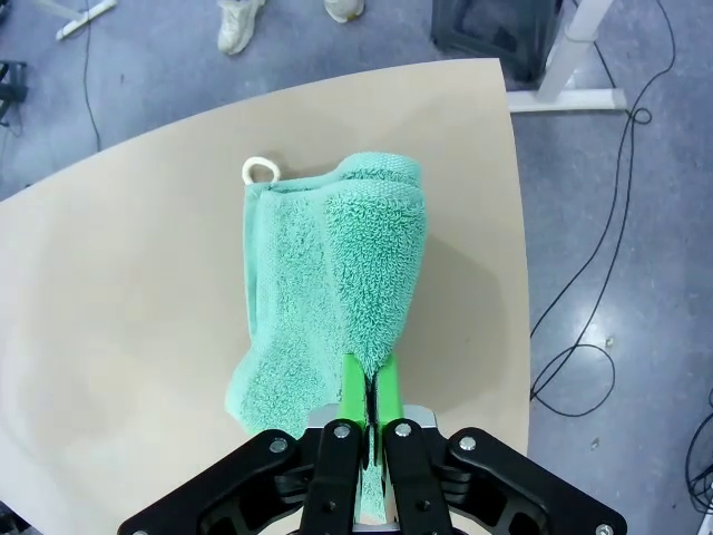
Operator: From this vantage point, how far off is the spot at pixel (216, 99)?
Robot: 48.6 inches from the camera.
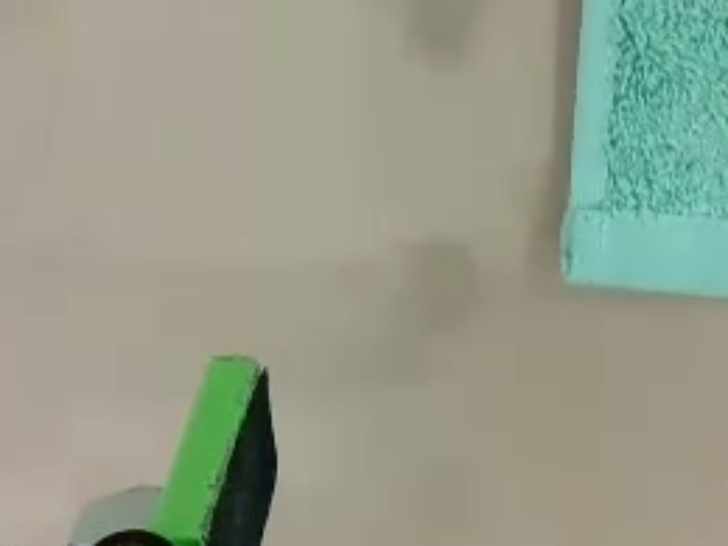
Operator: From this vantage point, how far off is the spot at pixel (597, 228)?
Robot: 7.8 inches from the camera.
